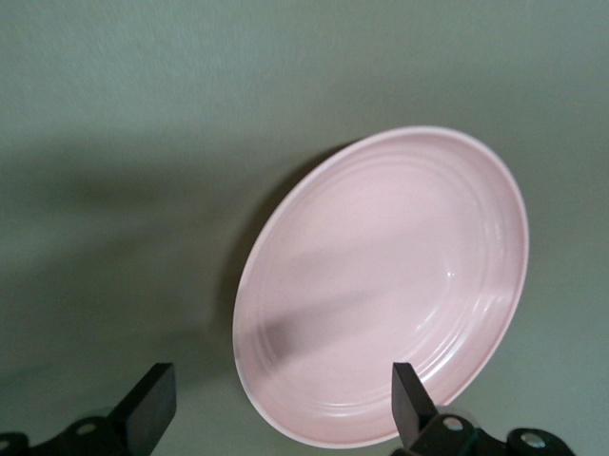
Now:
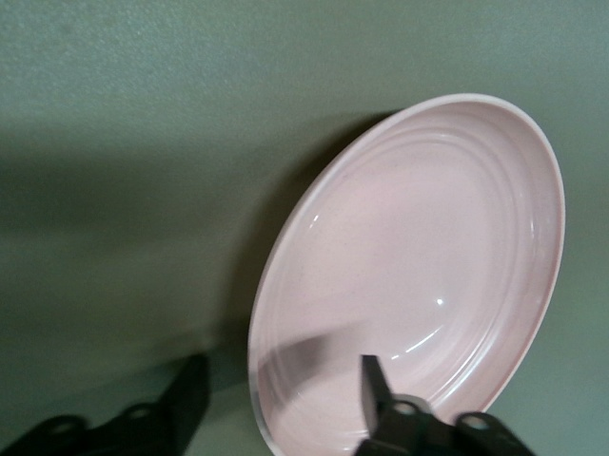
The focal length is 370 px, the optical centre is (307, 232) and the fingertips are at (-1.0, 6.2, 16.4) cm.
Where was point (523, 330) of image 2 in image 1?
[499, 317]
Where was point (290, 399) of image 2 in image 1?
[274, 368]
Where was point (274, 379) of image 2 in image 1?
[259, 350]
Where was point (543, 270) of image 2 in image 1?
[513, 266]
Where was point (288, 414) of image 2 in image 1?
[272, 381]
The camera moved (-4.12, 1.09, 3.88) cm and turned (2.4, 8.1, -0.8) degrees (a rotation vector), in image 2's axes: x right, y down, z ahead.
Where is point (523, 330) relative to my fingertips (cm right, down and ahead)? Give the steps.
Same point in image 1: (499, 317)
Lens distortion: small
With the camera's turn undone = (499, 317) rotated by (-2.4, -8.1, 0.8) degrees = (437, 330)
Parallax in x = 437 - 523 = -86 px
Pixels from centre = 437 - 307 = 130 px
Depth = (focal length * move right - pixels from centre * move ahead) / parallax = (370 * (-4.12) - 130 * 3.88) / (-86) = (-1524.4 - 504.4) / (-86) = -2028.8 / (-86) = 23.6 cm
Right of the camera: about 14.0 cm
Down from the camera: about 6.3 cm
Offset = (right, down, depth) - fingertips = (14.0, 6.3, 23.6) - (-1.0, 6.2, 16.4) = (15.0, 0.1, 7.2) cm
If I closed now, would that point be between the fingertips? no
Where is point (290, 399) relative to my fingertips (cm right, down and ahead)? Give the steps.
Same point in image 1: (274, 368)
Lens distortion: small
With the camera's turn undone = (274, 368) rotated by (-2.4, -8.1, 0.8) degrees = (217, 389)
Parallax in x = 217 - 290 = -73 px
Pixels from centre = 217 - 307 = -90 px
Depth = (focal length * move right - pixels from centre * move ahead) / parallax = (370 * (-4.12) - (-90) * 3.88) / (-73) = (-1524.4 - (-349.2)) / (-73) = -1175.2 / (-73) = 16.1 cm
Right of the camera = (x - centre x) * depth / focal length = (290 - 307) * 16.1 / 370 = -0.7 cm
Down from the camera = (y - centre y) * depth / focal length = (399 - 232) * 16.1 / 370 = 7.3 cm
Offset = (right, down, depth) - fingertips = (-0.7, 7.3, 16.1) - (-1.0, 6.2, 16.4) = (0.3, 1.1, -0.3) cm
If I closed now, would that point be between the fingertips? maybe
